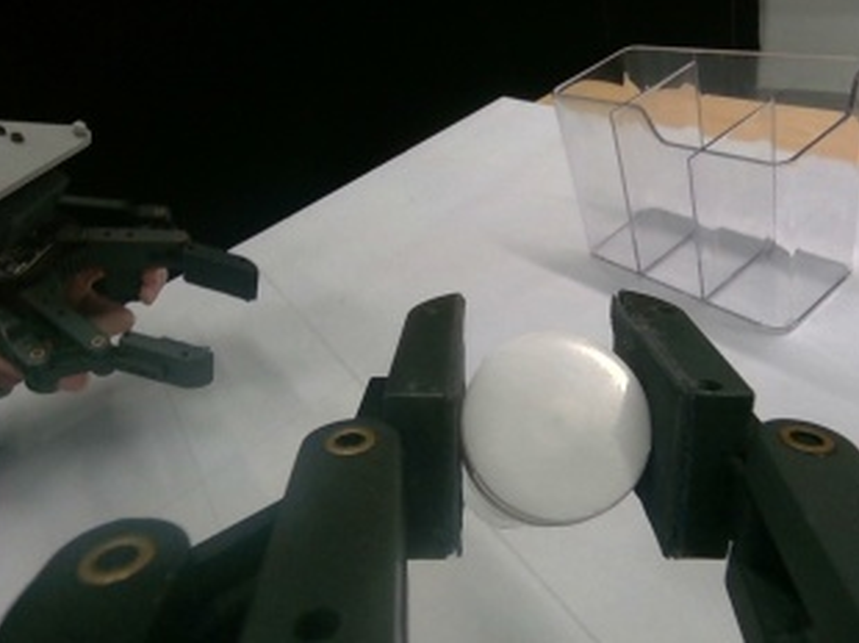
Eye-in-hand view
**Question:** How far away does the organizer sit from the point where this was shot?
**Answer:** 0.257 m

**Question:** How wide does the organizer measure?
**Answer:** 0.128 m

